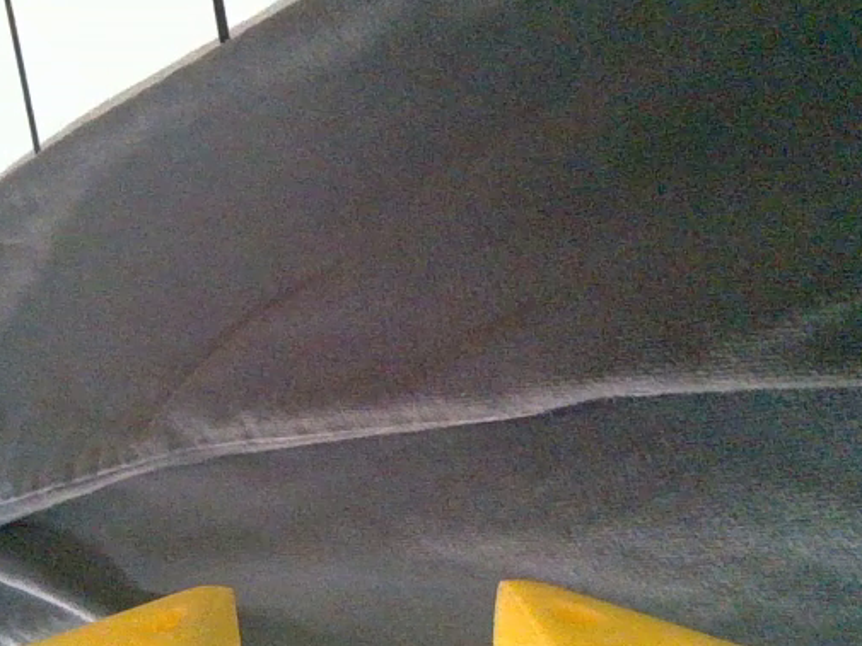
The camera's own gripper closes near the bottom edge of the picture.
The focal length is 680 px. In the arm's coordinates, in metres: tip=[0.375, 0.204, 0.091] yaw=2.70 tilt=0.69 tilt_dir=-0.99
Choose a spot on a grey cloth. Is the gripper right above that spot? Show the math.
Grey cloth: at (478, 195)
Spot straight below the gripper: (554, 480)
Error right in the image ≈ -0.017 m
Error up in the image ≈ 0.065 m
Image right, in the arm's axes = (cos(yaw), sin(yaw)) = (cos(2.70), sin(2.70)) = (-0.904, 0.427)
Image up, in the arm's axes = (-sin(yaw), cos(yaw)) = (-0.427, -0.904)
Move = error right × image right + error up × image up = -0.017 × (-0.904, 0.427) + 0.065 × (-0.427, -0.904) = (-0.012, -0.066) m
Goal = tip + move = (0.375, 0.204) + (-0.012, -0.066) = (0.363, 0.138) m
Length of the move = √((-0.012)² + (-0.066)²) = 0.067 m
Lined up (within 0.02 m)? 0.067 ≥ 0.02, so no
